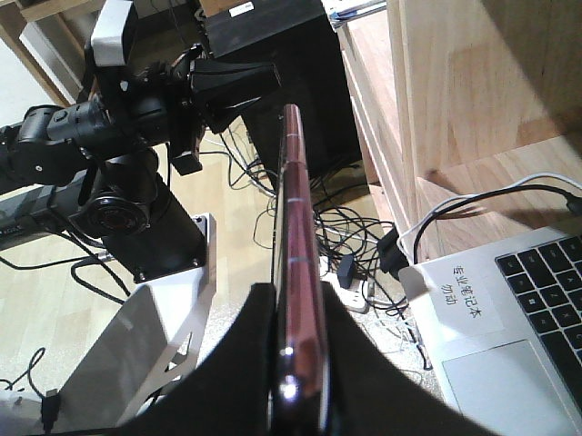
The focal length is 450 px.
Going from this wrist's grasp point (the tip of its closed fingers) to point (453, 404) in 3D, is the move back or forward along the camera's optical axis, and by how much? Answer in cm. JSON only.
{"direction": "forward", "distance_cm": 23.6}

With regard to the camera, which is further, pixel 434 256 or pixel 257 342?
pixel 434 256

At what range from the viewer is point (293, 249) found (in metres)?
0.106

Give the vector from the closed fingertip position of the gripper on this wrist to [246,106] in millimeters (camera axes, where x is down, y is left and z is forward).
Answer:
(-115, 42, 274)

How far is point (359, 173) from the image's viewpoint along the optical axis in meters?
1.641

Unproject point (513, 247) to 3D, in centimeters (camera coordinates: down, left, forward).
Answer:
(4.1, -20.3, 42.2)

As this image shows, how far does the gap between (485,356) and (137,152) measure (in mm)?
339

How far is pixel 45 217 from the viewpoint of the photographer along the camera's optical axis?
0.447m

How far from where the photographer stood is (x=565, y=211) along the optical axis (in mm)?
447

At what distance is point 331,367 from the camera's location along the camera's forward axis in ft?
0.272

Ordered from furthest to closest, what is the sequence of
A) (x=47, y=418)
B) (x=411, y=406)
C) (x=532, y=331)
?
1. (x=47, y=418)
2. (x=532, y=331)
3. (x=411, y=406)

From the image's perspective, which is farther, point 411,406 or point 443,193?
point 443,193

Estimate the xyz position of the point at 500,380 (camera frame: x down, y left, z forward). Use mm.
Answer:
(138, -161, 356)

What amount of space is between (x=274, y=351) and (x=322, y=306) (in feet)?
0.048

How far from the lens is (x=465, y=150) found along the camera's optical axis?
19.71 inches

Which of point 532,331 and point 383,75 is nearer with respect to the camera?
point 532,331

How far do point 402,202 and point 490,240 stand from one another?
0.232 metres

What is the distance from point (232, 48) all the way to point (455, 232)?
996 millimetres

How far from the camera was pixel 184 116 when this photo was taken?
1.239 feet

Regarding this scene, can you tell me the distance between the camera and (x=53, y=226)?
0.457 meters

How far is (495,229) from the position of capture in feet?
1.493

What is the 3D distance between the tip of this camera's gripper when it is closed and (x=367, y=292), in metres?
1.210

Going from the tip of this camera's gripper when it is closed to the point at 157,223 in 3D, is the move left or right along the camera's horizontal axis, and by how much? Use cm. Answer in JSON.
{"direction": "left", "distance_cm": 13.0}

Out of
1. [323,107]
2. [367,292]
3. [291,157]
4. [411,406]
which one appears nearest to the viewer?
[411,406]

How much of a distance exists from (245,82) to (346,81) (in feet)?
3.632

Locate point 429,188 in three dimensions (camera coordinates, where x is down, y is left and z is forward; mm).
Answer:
(-17, -152, 510)
